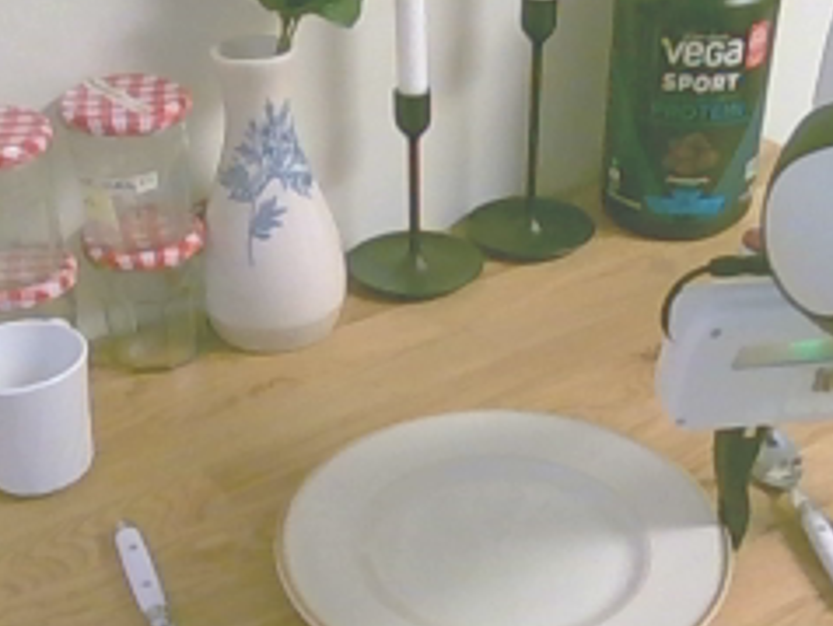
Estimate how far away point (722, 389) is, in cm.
71.7
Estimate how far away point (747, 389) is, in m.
0.72
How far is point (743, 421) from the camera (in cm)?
73.4
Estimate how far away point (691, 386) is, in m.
0.71
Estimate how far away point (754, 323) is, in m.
0.69
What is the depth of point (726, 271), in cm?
68.7
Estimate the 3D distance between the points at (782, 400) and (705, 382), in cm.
4.6
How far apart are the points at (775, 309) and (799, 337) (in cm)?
2.5
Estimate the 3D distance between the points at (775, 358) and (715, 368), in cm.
3.2
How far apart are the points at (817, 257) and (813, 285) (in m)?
0.01
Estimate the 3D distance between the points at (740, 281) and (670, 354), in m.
0.05
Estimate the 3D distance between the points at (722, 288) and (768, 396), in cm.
6.8
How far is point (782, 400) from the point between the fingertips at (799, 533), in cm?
12.1
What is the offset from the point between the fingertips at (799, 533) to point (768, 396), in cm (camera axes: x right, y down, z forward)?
-4.4, -7.4, -9.3
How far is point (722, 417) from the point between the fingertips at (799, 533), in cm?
12.7
